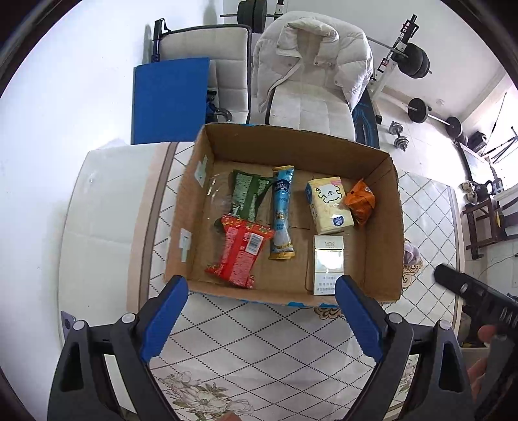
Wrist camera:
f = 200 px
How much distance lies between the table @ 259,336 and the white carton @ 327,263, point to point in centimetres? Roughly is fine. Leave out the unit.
18
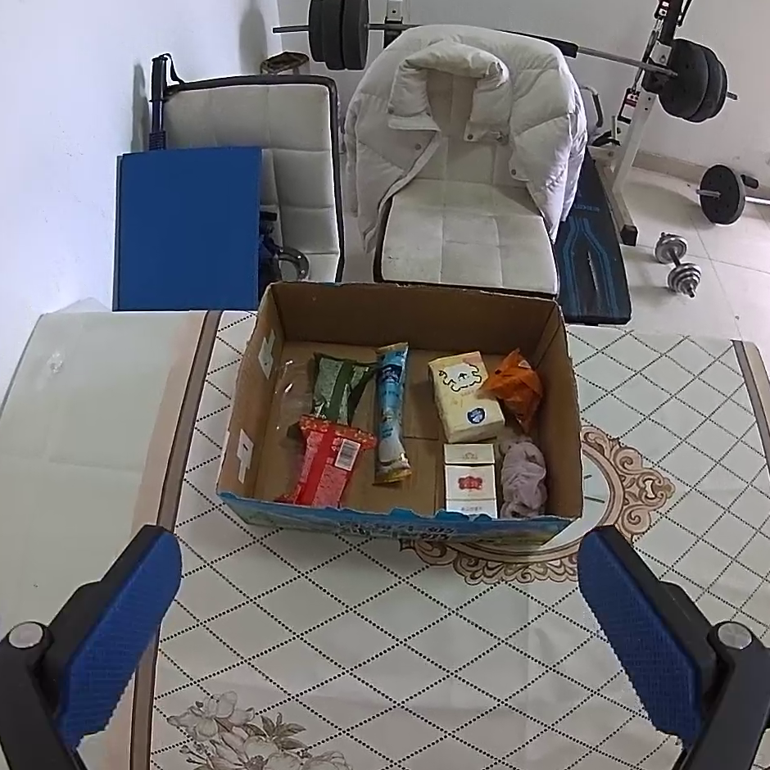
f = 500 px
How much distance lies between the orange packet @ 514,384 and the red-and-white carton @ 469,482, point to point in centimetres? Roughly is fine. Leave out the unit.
12
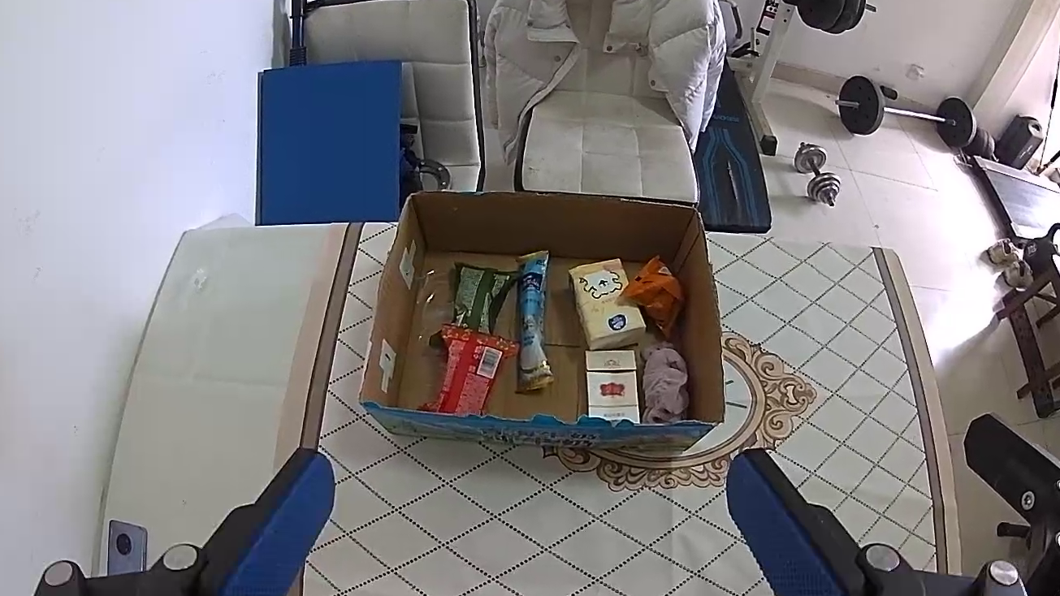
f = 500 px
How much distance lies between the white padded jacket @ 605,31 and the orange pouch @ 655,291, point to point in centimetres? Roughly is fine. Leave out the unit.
91
